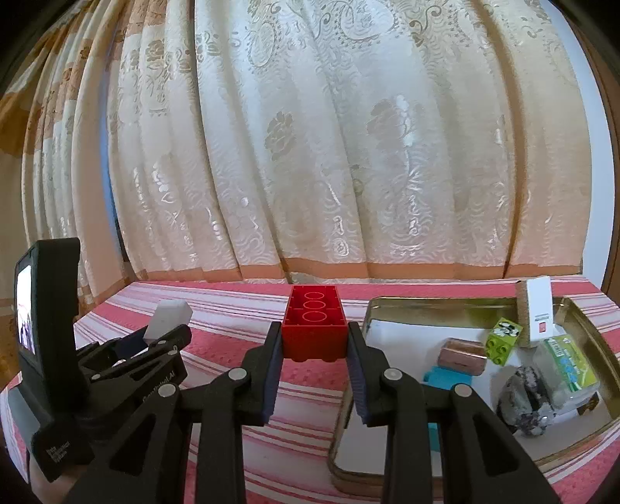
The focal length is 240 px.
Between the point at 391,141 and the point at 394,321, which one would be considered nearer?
the point at 394,321

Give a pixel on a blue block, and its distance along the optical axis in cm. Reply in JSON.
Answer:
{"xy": [446, 378], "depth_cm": 15.1}

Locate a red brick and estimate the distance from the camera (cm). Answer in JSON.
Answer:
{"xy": [314, 326], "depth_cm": 10.9}

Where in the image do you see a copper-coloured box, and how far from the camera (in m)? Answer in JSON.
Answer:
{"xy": [464, 355], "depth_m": 0.150}

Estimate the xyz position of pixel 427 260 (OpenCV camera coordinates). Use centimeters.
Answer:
(19.2, -1.0, 36.8)

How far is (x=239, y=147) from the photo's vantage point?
34.3cm

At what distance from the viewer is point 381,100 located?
0.278 m

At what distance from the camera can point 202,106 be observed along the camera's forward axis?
1.004 ft

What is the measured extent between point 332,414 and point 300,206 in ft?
1.020

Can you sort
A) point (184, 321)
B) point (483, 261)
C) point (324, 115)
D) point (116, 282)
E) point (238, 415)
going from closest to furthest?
1. point (238, 415)
2. point (184, 321)
3. point (324, 115)
4. point (483, 261)
5. point (116, 282)

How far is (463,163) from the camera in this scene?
0.968ft

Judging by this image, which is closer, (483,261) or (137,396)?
(137,396)

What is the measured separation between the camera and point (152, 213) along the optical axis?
44.3cm

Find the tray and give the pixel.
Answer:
[351,392]

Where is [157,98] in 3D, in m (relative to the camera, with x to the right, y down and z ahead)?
(-0.331, -0.358, 0.328)

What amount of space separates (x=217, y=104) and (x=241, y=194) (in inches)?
6.63

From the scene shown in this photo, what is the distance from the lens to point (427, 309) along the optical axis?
247mm

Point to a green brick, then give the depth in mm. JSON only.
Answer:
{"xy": [502, 340], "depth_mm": 171}

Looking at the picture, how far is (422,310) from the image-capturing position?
0.819 feet

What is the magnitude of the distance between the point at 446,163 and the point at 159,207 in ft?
1.813

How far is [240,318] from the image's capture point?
0.343 meters

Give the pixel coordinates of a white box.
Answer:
[537,311]

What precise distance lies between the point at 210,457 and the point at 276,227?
1.323ft
